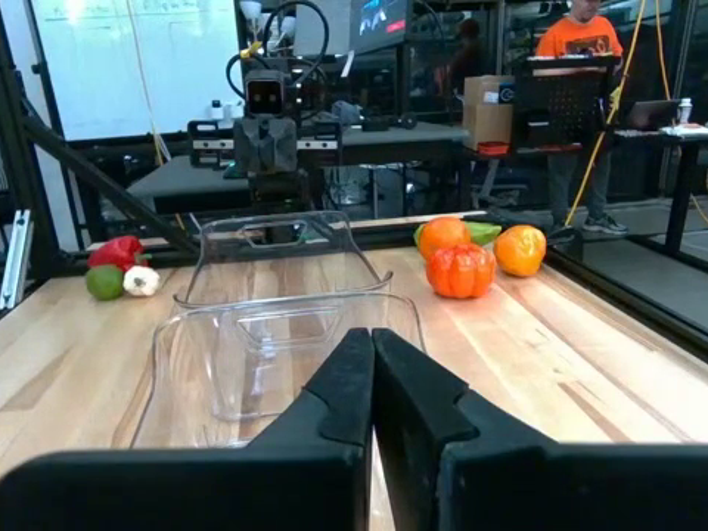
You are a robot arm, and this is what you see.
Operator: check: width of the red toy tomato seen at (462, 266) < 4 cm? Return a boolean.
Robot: False
